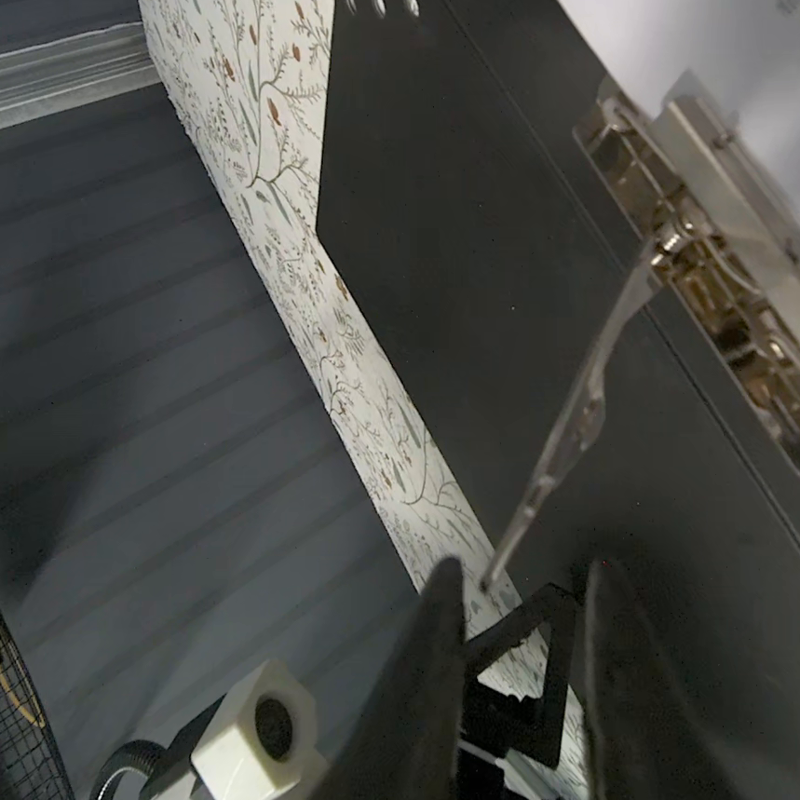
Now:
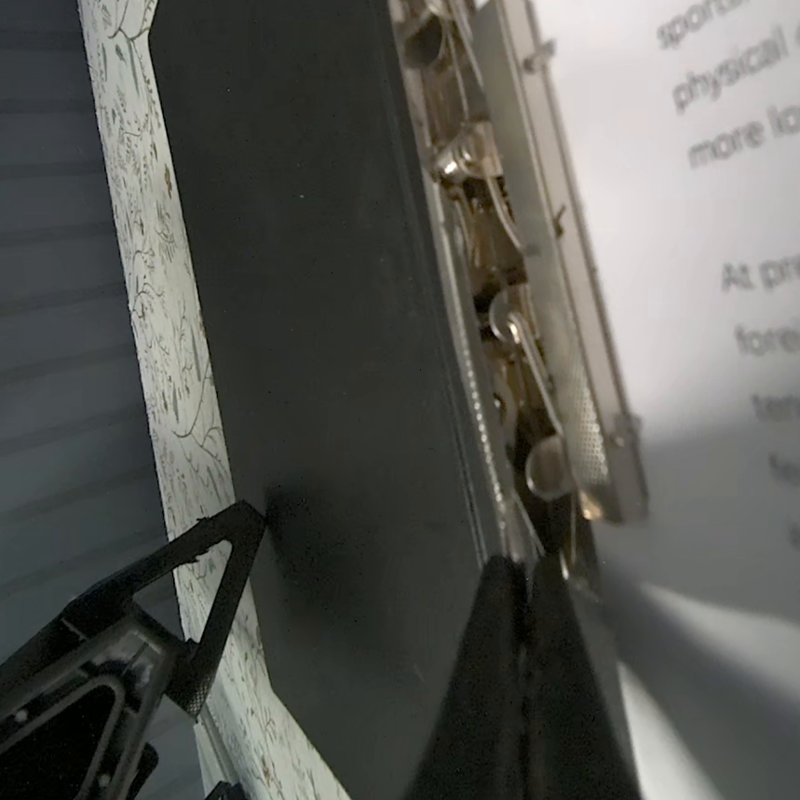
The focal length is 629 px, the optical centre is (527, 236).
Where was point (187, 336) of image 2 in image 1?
[396, 413]
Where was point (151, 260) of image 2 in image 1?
[339, 360]
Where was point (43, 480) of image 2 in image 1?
[306, 579]
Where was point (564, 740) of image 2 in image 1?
on the gripper
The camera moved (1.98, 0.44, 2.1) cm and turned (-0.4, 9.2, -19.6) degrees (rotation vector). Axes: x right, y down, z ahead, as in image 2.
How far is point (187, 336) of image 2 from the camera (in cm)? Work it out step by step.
In image 1: (396, 413)
Lens distortion: small, but non-square pixels can throw off triangulation
Depth ≈ 35.7 cm
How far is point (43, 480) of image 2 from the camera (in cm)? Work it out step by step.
In image 1: (306, 579)
Lens distortion: small, but non-square pixels can throw off triangulation
Depth ≈ 56.3 cm
